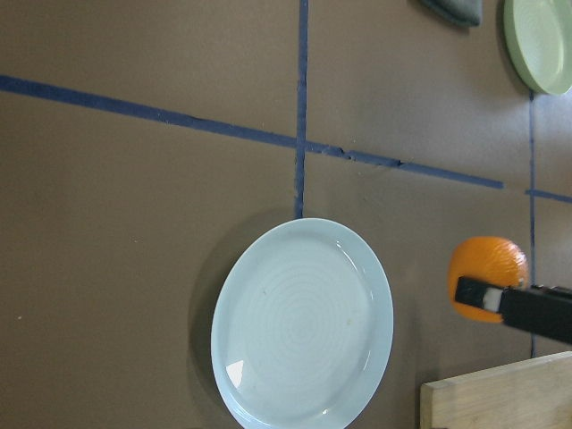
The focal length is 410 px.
Could you work out the distance between the surface at (363, 27) and the surface at (6, 367) in centimetres? Number only.
38.3
closest to cam between the surface at (487, 101) and the surface at (6, 367)?
surface at (6, 367)
Can you tell me which is farther away, the surface at (160, 71) or the surface at (558, 159)?
surface at (558, 159)
I need to know which of the surface at (270, 105) and the surface at (499, 39) is farther from the camera.
surface at (499, 39)
what's the real distance the surface at (499, 39) to the surface at (487, 101)
[centimetres] Number only.
8.3
